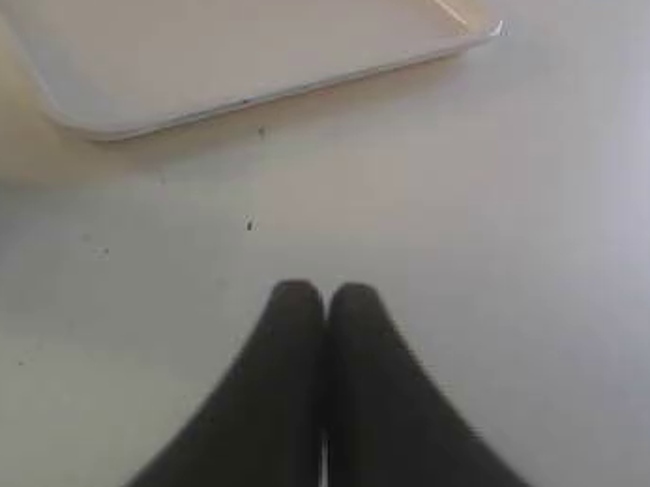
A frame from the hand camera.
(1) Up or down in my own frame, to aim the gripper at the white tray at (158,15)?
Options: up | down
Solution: down
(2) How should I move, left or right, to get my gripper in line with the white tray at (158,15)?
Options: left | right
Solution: left
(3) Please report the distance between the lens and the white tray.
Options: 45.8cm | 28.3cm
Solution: 45.8cm
